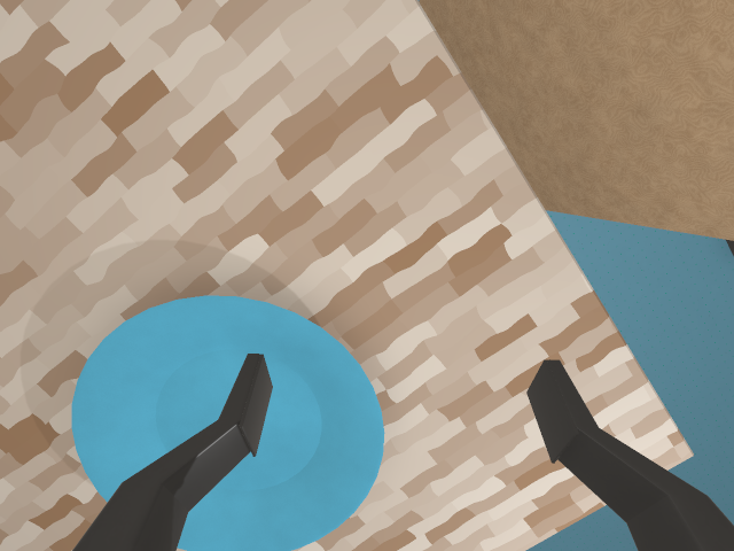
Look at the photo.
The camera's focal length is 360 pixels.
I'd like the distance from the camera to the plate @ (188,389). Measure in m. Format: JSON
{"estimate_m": 0.256}
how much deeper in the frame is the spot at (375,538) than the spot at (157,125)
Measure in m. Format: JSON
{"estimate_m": 0.087}
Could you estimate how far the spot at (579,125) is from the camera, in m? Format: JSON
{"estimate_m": 0.571}
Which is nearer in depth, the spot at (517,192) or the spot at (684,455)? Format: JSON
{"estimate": "spot at (517,192)"}
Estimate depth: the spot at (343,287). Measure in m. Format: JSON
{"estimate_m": 0.244}
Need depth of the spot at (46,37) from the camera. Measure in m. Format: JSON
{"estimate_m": 0.201}
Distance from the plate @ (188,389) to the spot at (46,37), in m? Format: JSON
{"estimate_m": 0.229}
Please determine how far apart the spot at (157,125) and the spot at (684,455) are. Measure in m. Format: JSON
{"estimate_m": 0.453}
